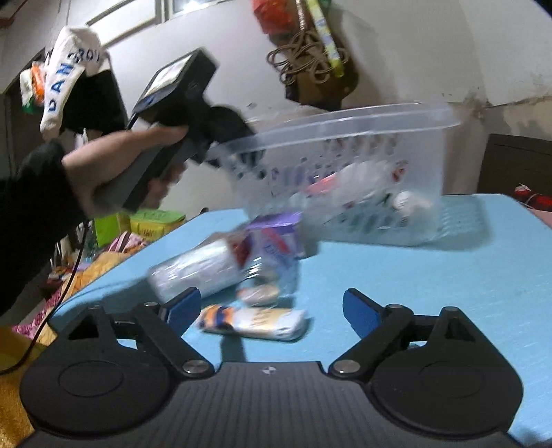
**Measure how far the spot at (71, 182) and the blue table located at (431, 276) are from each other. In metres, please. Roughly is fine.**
That's roughly 0.30 m.

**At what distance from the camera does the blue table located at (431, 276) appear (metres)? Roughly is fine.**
It's 0.18 m away.

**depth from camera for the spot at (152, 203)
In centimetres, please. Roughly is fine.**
22 cm.

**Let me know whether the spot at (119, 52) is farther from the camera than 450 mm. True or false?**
True

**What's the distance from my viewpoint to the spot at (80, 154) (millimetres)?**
I'd say 160 mm.

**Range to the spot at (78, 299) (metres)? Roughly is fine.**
The spot at (78, 299) sits about 0.25 m away.

